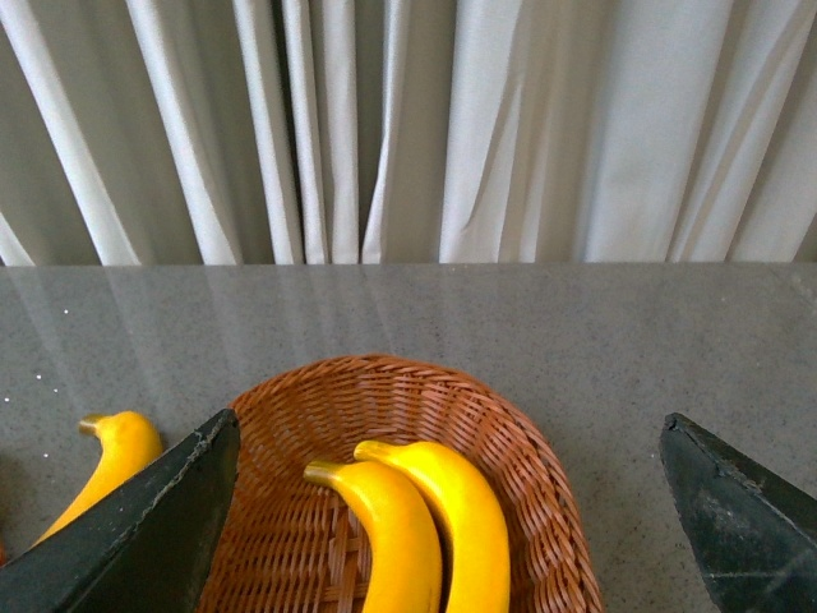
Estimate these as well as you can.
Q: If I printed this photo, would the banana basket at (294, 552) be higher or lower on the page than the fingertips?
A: Lower.
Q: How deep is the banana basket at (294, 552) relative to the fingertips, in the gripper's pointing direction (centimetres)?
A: 12.3 centimetres.
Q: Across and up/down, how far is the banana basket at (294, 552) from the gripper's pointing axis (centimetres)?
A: Left by 8.0 centimetres / down by 22.0 centimetres.
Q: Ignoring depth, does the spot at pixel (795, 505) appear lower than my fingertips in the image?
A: Yes.
